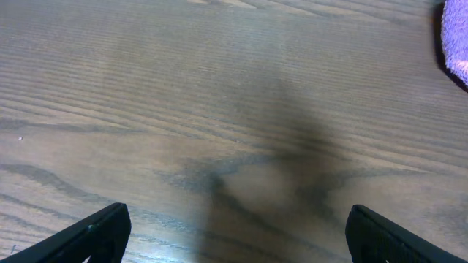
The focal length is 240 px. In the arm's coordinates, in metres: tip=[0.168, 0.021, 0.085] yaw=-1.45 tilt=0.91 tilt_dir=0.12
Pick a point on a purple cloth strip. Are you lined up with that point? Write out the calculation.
Purple cloth strip: pixel (455, 42)
Going straight down, the gripper lands at: (234, 230)
Gap right in the image ≈ 0.234 m
Gap up in the image ≈ 0.185 m
Image right, in the arm's axes = (cos(yaw), sin(yaw)) = (cos(-1.45), sin(-1.45)) = (0.121, -0.993)
Image up, in the arm's axes = (-sin(yaw), cos(yaw)) = (0.993, 0.121)
Move = gap right × image right + gap up × image up = 0.234 × (0.121, -0.993) + 0.185 × (0.993, 0.121) = (0.212, -0.210) m
Goal = tip + move = (0.168, 0.021) + (0.212, -0.210) = (0.380, -0.189) m
Length of the move = √(0.212² + (-0.210)²) = 0.298 m
Lined up (within 0.02 m)? 0.298 ≥ 0.02, so no
